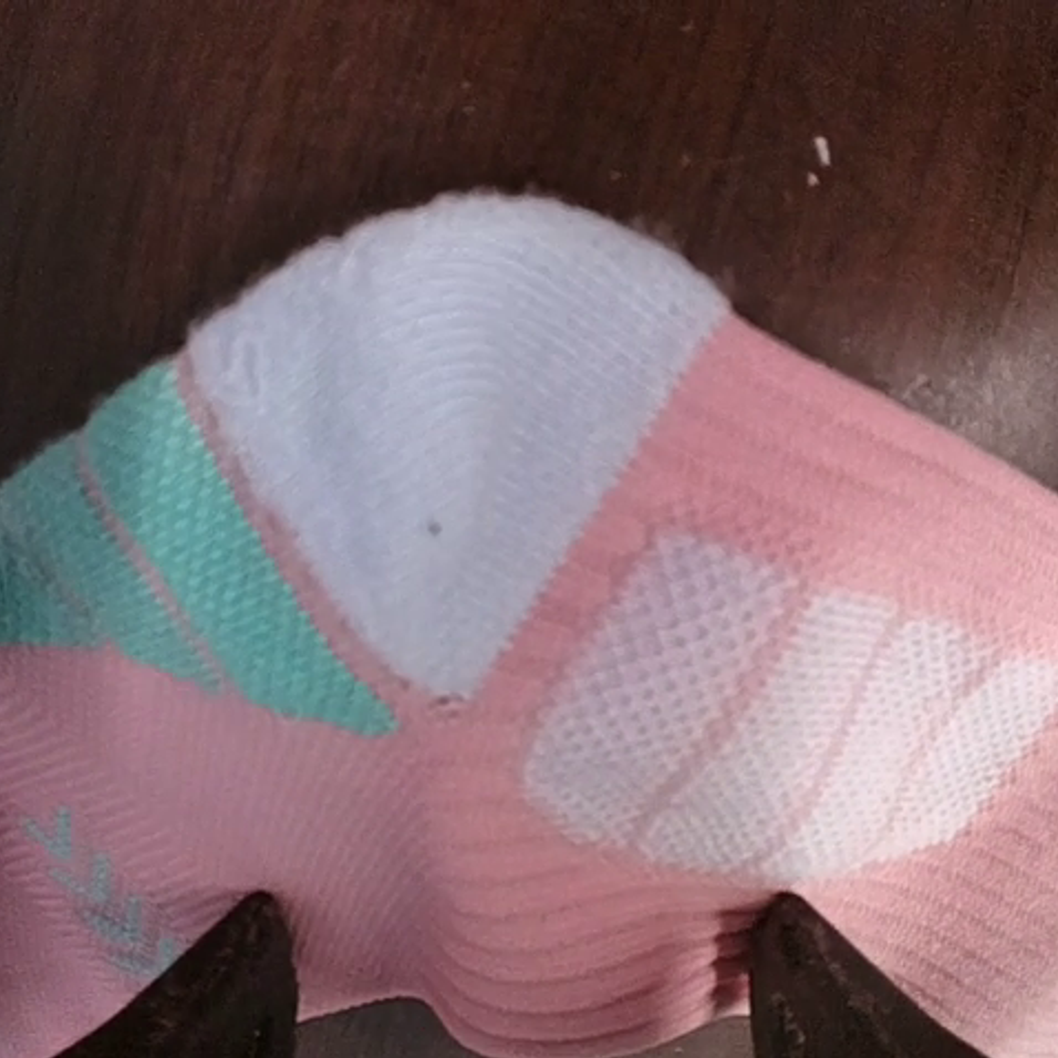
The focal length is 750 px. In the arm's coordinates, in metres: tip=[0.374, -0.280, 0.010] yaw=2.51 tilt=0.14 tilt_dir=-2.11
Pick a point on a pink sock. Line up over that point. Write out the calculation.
Pink sock: pixel (492, 609)
Spot straight below the gripper: (523, 940)
Error right in the picture ≈ -0.004 m
Error up in the picture ≈ 0.048 m
Picture right, in the arm's axes = (cos(yaw), sin(yaw)) = (cos(2.51), sin(2.51)) = (-0.807, 0.590)
Picture up, in the arm's axes = (-sin(yaw), cos(yaw)) = (-0.590, -0.807)
Move = error right * picture right + error up * picture up = -0.004 * (-0.807, 0.590) + 0.048 * (-0.590, -0.807) = (-0.025, -0.041) m
Target = tip + move = (0.374, -0.280) + (-0.025, -0.041) = (0.349, -0.321) m
Distance to move = sqrt((-0.025)^2 + (-0.041)^2) = 0.048 m
Already lined up (within 0.02 m)? 0.048 >= 0.02, so no
